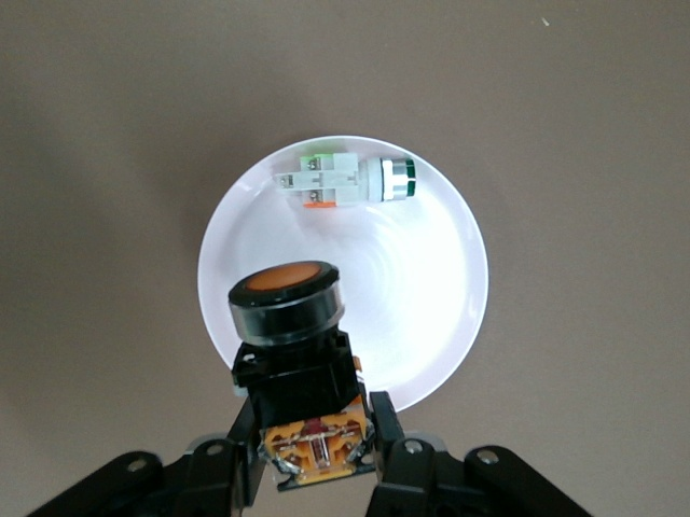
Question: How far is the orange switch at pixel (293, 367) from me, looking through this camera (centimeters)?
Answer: About 12.4 centimeters from the camera.

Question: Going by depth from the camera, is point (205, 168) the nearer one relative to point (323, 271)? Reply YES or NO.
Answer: NO.

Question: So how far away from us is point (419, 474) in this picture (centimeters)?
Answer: Point (419, 474) sits about 10.3 centimeters away.

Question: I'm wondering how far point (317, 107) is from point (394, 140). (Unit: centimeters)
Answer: roughly 5.4 centimeters

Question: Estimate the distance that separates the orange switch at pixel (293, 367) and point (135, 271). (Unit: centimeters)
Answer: Roughly 20.4 centimeters in a straight line.

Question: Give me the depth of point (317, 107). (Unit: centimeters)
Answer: Looks like 27.0 centimeters.

